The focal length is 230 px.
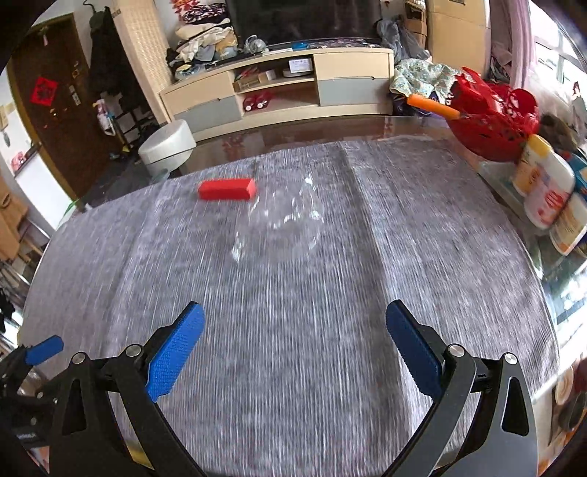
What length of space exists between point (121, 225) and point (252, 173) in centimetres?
24.8

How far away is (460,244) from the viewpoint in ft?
0.618

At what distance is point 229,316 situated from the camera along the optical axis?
7.43 inches

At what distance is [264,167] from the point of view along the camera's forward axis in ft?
1.028

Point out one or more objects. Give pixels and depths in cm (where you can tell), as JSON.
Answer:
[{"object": "red basket", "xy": [492, 113]}, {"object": "cloth", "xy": [293, 293], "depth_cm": 19.3}]

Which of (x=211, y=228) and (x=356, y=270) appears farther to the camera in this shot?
(x=211, y=228)

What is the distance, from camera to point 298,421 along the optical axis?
0.414 ft

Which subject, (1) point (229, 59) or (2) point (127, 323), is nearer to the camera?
(2) point (127, 323)

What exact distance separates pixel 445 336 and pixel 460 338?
16mm

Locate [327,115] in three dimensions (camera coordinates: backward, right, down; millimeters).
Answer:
(-1271, 216, -804)

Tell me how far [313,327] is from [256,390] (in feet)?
0.226

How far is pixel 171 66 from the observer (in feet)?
3.586

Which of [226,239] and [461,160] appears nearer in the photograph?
[226,239]

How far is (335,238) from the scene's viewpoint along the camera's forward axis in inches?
8.68

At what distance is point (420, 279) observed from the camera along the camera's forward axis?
0.581ft

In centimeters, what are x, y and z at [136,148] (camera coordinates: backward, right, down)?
(-159.2, -145.4, -86.3)

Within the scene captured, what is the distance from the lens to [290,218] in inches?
9.73

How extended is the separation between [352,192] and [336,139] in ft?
0.417
